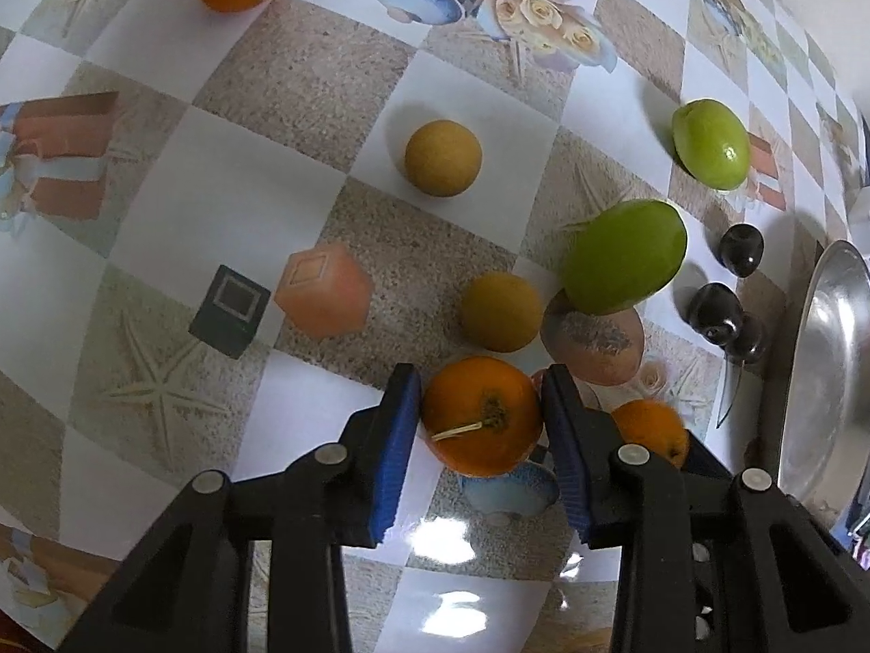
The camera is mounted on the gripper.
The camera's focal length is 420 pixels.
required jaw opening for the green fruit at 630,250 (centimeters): 3
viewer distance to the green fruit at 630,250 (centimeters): 13
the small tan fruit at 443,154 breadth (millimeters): 24
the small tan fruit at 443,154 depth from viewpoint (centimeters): 13
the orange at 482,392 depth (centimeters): 11
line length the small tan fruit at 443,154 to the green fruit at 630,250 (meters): 0.07
